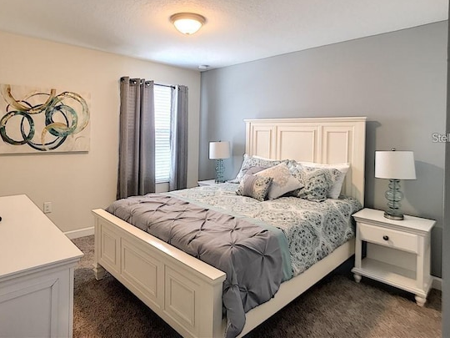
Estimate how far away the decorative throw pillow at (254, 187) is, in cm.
294.3
